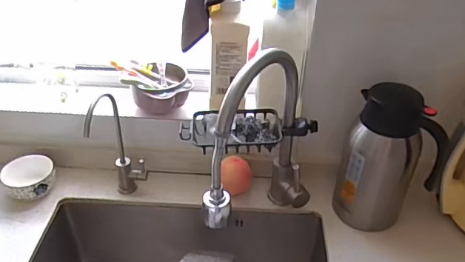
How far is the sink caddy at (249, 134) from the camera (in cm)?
81.8
